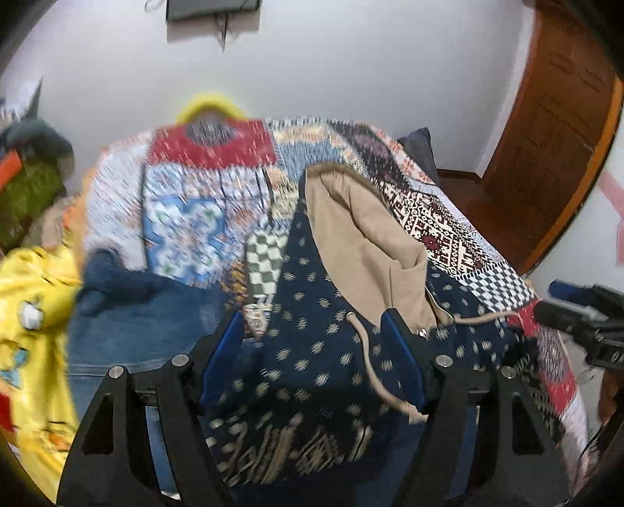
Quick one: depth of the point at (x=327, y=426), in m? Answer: The camera is 0.149 m from the point at (x=327, y=426).
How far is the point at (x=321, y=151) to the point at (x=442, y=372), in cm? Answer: I'd say 41.1 cm.
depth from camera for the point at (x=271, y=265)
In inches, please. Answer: The depth is 10.9 in.
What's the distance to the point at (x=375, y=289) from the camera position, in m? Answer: It's about 0.231 m away.
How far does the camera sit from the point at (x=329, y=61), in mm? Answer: Looks like 836 mm.
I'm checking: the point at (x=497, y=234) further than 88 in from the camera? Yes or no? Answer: no
